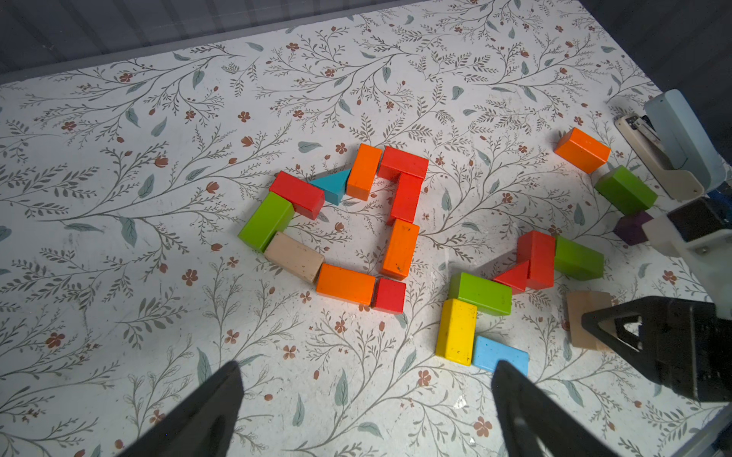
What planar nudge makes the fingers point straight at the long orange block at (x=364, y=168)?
0.1 cm to the left, 0.5 cm up

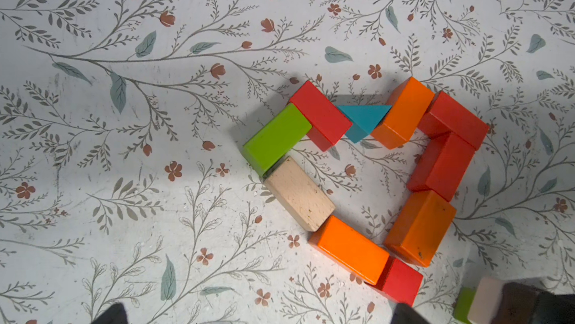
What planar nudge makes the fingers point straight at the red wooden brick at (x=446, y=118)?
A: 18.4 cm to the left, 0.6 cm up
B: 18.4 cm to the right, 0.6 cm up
B

